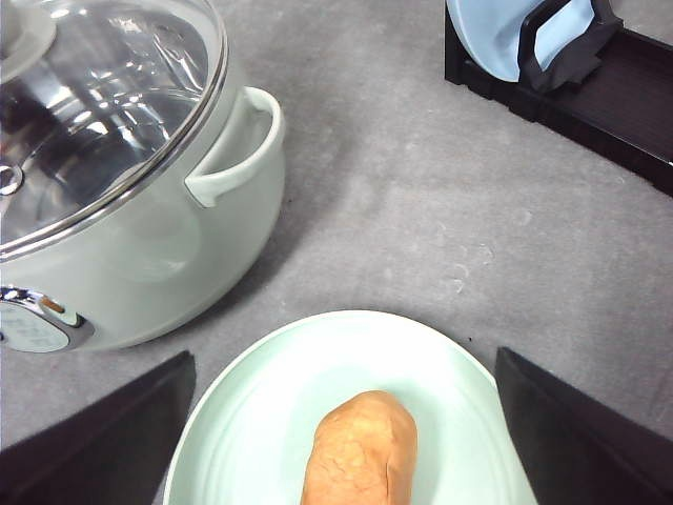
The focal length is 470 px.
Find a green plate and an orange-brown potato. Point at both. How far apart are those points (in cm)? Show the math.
Green plate: pixel (259, 405), depth: about 29.8 cm
Orange-brown potato: pixel (359, 451), depth: about 22.6 cm
Gap across the image: about 6.0 cm
Depth gap = 29.8 - 22.6 = 7.2 cm
Total distance = sqrt(gap across the image^2 + depth gap^2) = sqrt(6.0^2 + 7.2^2) = 9.4 cm
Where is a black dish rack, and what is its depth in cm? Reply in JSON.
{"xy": [630, 95], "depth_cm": 37.7}
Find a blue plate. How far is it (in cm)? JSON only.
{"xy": [494, 38], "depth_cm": 36.9}
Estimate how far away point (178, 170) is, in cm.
24.4
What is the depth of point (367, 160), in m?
0.396
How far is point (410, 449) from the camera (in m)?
0.241
